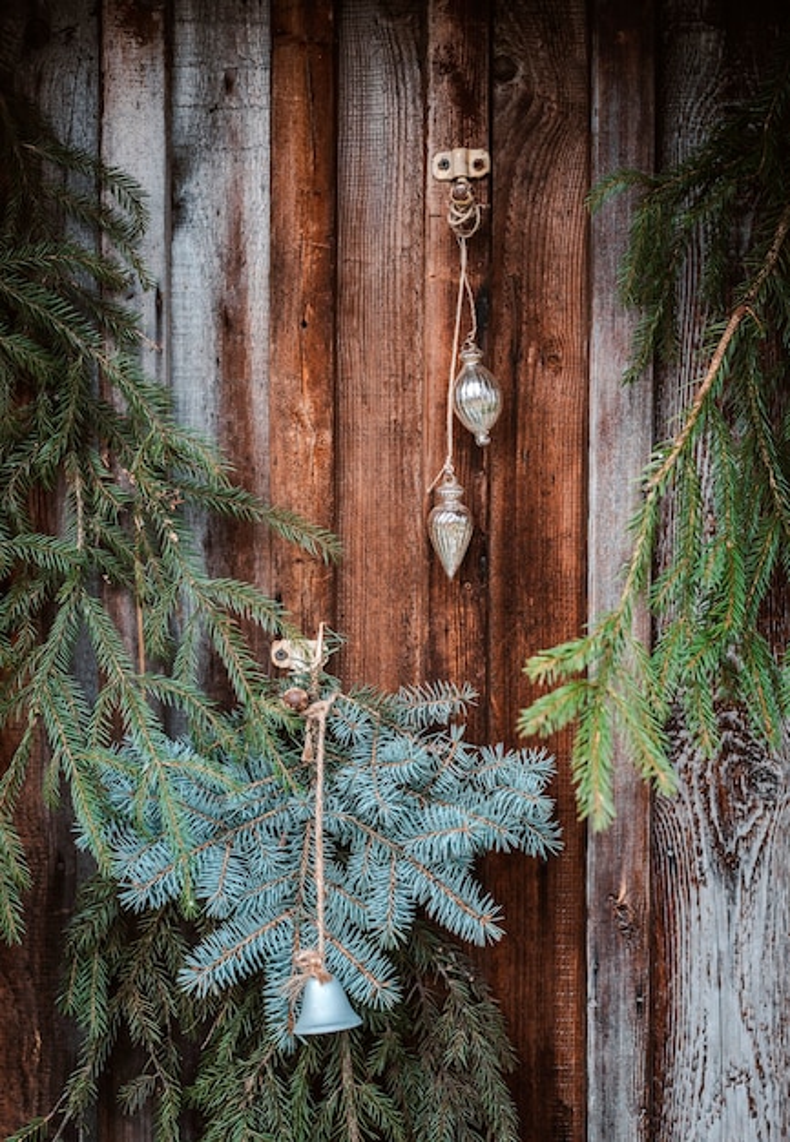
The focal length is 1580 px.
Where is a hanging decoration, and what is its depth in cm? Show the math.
Pixel: (466, 367)
Edge pixels: (451, 575), (469, 152)
Span in the image = √((469 − 451)² + (575 − 152)²) = 423 px
Real span ≈ 32.9 cm
Depth = focal length × real span / span in the image = 1580 × 32.9 / 423 = 122.9 cm
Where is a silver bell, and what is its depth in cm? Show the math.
Pixel: (325, 1009)
Edge pixels: (300, 1011), (353, 1007)
Span in the image = √((353 − 300)² + (1011 − 1007)²) = 53 px
Real span ≈ 3.6 cm
Depth = focal length × real span / span in the image = 1580 × 3.6 / 53 = 107.3 cm
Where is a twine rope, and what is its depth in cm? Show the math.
Pixel: (314, 757)
Edge pixels: (296, 995), (322, 622)
Span in the image = √((322 − 296)² + (995 − 622)²) = 374 px
Real span ≈ 26.5 cm
Depth = focal length × real span / span in the image = 1580 × 26.5 / 374 = 112.0 cm
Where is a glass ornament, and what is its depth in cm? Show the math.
Pixel: (449, 524)
Edge pixels: (449, 471), (451, 577)
Span in the image = √((451 − 449)² + (577 − 471)²) = 106 px
Real span ≈ 8.2 cm
Depth = focal length × real span / span in the image = 1580 × 8.2 / 106 = 122.2 cm
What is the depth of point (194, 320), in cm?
126.9
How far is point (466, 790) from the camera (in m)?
1.178
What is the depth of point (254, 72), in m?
1.262
